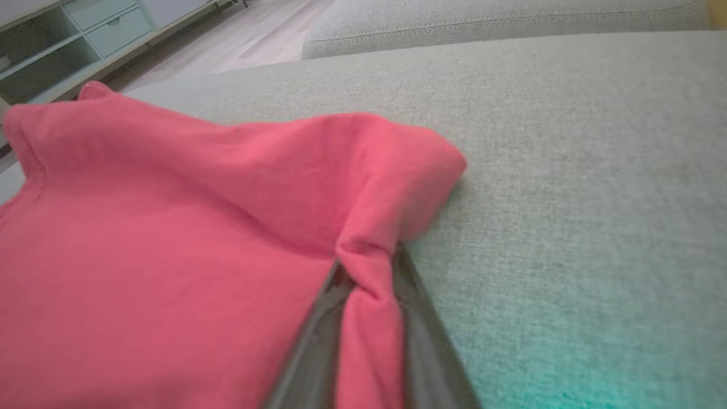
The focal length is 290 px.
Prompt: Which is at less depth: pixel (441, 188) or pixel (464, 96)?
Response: Pixel (441, 188)

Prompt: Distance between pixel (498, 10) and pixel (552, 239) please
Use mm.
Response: 391 millimetres

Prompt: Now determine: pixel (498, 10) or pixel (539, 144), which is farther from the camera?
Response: Pixel (498, 10)

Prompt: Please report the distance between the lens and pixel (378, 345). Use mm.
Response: 67 millimetres

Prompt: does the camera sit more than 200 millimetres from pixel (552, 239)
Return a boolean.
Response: False

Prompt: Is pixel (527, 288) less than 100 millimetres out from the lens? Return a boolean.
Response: True

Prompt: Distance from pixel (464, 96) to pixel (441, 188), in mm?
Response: 87 millimetres

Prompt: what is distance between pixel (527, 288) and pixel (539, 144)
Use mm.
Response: 68 millimetres

